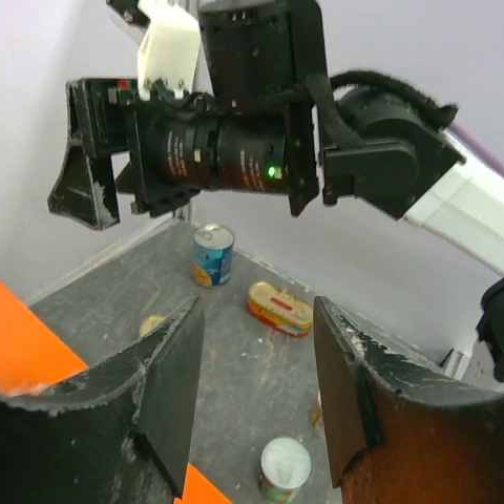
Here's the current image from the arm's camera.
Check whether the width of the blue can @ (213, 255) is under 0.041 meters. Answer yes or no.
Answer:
No.
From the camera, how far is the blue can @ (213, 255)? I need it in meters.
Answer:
It's roughly 0.828 meters from the lens.
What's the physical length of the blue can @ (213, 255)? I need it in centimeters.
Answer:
Around 13.2 centimeters long.
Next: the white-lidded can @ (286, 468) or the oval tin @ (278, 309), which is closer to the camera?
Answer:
The white-lidded can is in front.
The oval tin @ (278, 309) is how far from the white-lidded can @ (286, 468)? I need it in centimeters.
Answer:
About 32.1 centimeters.
